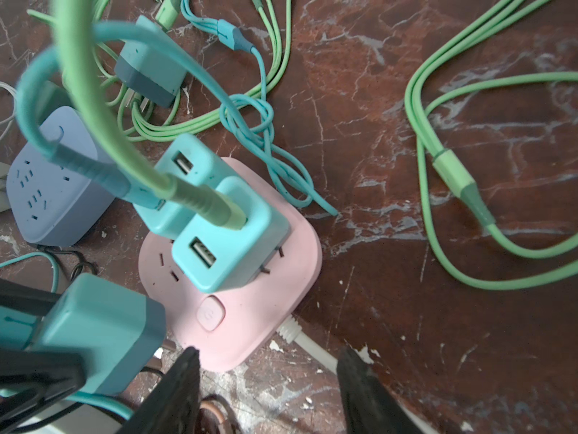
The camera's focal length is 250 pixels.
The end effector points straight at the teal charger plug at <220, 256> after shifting 1.6cm left and 3.5cm up.
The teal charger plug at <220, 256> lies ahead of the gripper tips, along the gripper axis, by 1.3cm.
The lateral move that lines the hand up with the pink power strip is 2.1cm left.
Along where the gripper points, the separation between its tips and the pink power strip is 3.3cm.
